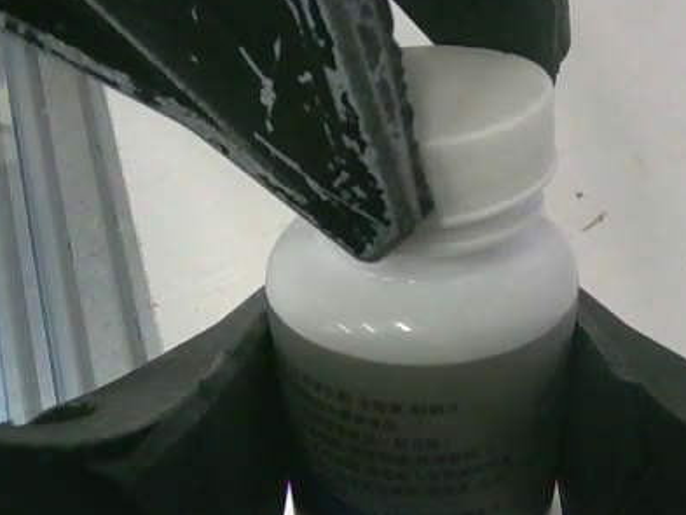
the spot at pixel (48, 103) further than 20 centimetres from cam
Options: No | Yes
Yes
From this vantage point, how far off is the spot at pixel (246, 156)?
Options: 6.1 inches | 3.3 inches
3.3 inches
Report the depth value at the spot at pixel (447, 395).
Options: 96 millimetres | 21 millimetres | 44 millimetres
96 millimetres
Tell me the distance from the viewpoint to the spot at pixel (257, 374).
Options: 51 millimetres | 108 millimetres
108 millimetres
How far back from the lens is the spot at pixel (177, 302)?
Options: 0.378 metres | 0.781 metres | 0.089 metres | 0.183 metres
0.378 metres
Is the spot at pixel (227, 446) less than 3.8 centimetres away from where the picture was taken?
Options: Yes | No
No
